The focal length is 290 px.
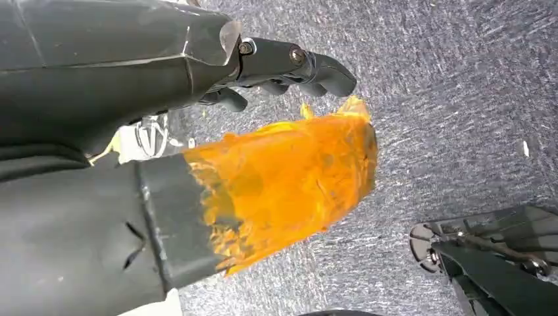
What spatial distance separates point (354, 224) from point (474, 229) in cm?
22.4

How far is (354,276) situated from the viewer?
0.614m

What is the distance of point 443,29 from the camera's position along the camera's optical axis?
1.592 ft

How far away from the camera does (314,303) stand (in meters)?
0.685

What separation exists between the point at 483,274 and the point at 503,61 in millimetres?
346

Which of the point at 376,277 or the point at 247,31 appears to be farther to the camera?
the point at 247,31

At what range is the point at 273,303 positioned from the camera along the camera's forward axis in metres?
0.774

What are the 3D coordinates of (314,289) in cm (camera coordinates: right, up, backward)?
(8.7, -31.2, -68.5)

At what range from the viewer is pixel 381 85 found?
563 mm

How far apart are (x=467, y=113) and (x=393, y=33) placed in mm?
205

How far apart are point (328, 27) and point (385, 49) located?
0.497 feet

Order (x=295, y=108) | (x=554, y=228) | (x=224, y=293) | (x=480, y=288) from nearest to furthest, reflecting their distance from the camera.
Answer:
(x=480, y=288) → (x=554, y=228) → (x=295, y=108) → (x=224, y=293)

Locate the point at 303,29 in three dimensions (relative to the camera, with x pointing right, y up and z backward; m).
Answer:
(0.061, 0.314, -0.685)

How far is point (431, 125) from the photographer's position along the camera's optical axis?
1.643 ft

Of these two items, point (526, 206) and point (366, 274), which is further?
point (366, 274)

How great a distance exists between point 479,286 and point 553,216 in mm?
254

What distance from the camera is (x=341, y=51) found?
0.620 metres

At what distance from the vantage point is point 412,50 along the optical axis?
0.521 m

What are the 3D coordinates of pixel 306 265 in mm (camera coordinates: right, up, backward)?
(70, -258, -696)

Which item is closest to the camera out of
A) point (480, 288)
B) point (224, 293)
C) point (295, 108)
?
point (480, 288)

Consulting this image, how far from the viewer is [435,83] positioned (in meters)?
0.496

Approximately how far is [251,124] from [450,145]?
49.7cm

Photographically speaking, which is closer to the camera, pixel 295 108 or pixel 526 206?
pixel 526 206
